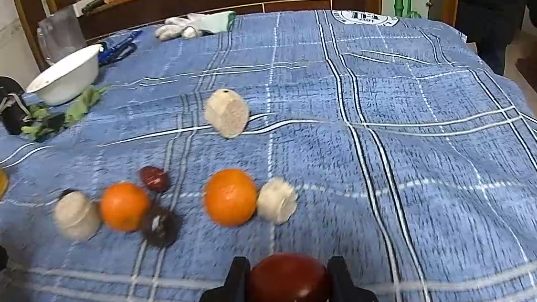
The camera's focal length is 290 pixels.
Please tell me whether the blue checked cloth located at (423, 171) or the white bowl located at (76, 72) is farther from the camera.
The white bowl lies farther out.
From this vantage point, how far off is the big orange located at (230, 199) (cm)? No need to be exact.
Around 17 cm.
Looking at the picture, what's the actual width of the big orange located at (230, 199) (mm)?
It's about 33 mm across.
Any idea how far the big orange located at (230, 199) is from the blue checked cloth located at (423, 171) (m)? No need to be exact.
Close to 0.13 m.
